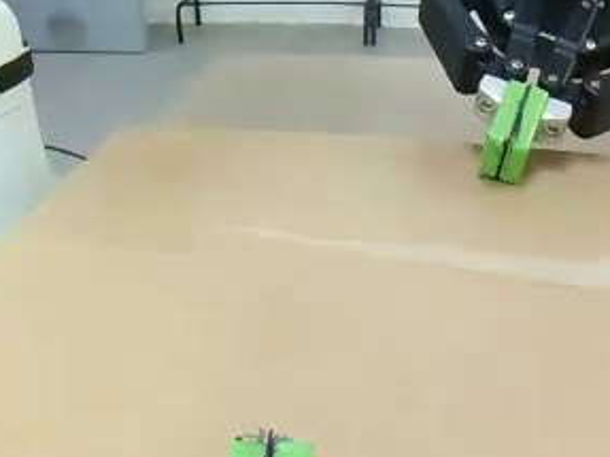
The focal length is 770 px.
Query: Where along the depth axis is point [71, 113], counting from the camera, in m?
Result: 3.194
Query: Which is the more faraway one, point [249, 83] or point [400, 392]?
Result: point [249, 83]
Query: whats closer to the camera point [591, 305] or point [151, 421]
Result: point [151, 421]
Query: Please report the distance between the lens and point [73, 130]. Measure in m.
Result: 3.006
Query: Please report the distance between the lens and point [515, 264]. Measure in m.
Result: 0.248
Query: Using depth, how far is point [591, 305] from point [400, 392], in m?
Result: 0.074
